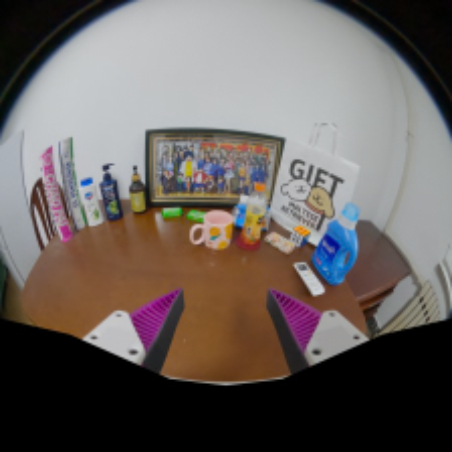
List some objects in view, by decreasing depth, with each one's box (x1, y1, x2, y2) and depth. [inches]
1. framed group photo: [145, 129, 285, 206]; 28.4 in
2. small green packet: [188, 210, 206, 222]; 27.7 in
3. small green packet: [161, 208, 182, 218]; 27.6 in
4. brown glass bottle: [129, 165, 145, 214]; 25.5 in
5. white gift bag: [270, 123, 359, 246]; 22.9 in
6. orange drink bottle: [236, 184, 266, 250]; 22.9 in
7. dark blue pump bottle: [99, 163, 123, 220]; 22.2 in
8. white shampoo bottle: [81, 178, 105, 226]; 21.8 in
9. pink mug: [190, 210, 232, 250]; 20.7 in
10. white remote control: [295, 262, 325, 297]; 19.7 in
11. blue detergent bottle: [311, 202, 359, 285]; 17.5 in

